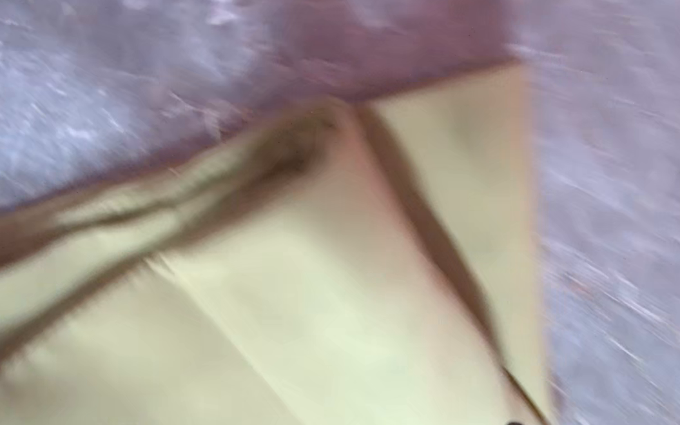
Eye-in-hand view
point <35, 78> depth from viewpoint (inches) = 5.0
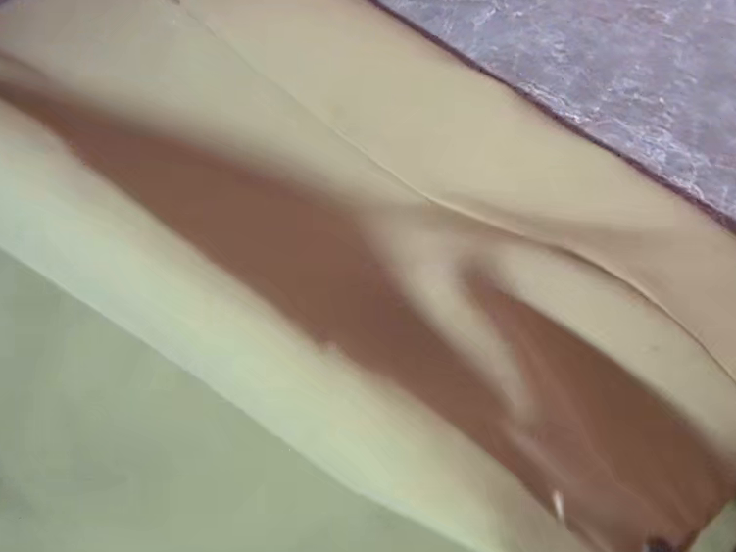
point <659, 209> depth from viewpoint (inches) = 8.3
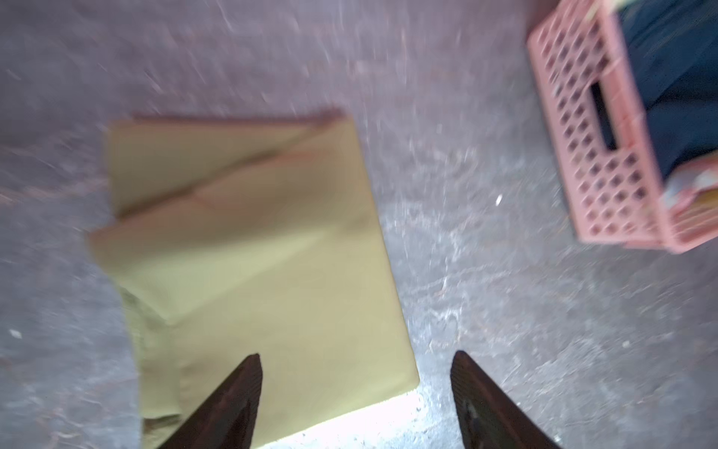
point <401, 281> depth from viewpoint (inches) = 9.6
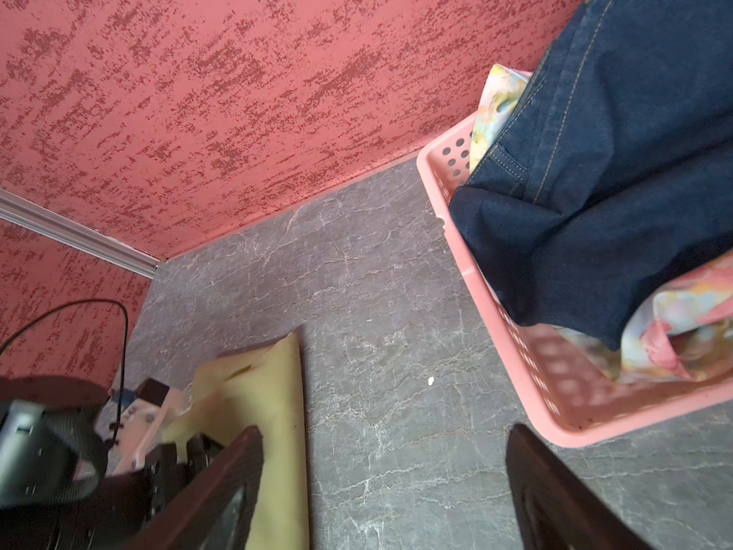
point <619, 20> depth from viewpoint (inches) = 7.7
